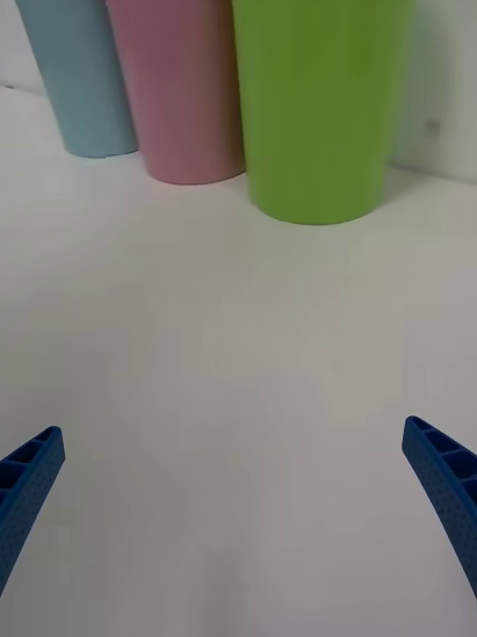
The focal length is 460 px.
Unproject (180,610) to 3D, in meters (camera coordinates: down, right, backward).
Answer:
(0.140, -0.028, -0.219)

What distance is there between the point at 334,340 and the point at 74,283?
0.24m

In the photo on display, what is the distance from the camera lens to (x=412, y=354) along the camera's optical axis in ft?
1.08

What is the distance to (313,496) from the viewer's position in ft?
0.84

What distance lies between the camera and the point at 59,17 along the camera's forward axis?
510 millimetres

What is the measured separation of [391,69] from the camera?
38.0 cm

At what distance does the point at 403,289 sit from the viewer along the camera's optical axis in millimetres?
381

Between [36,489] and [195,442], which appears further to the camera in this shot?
[195,442]

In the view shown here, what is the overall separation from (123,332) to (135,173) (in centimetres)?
30.3

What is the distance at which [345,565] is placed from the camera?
229 millimetres

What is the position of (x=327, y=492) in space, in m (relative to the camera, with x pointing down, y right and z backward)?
(0.097, 0.050, -0.258)

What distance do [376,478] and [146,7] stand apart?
1.471 ft

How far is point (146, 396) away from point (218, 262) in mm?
160

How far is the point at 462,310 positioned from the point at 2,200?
0.53 m

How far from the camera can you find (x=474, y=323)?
0.35m

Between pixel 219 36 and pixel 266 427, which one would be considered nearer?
pixel 266 427

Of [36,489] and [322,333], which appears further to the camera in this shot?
[322,333]

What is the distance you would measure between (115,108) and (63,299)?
32.4 centimetres

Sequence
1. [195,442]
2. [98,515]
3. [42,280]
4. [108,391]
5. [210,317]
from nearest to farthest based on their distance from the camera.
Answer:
[98,515] → [195,442] → [108,391] → [210,317] → [42,280]

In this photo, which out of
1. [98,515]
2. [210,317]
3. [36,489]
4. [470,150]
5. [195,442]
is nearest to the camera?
[36,489]

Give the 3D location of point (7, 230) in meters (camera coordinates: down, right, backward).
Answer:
(-0.099, -0.258, -0.501)

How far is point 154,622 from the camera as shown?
216 mm

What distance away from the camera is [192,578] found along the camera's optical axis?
0.23 metres
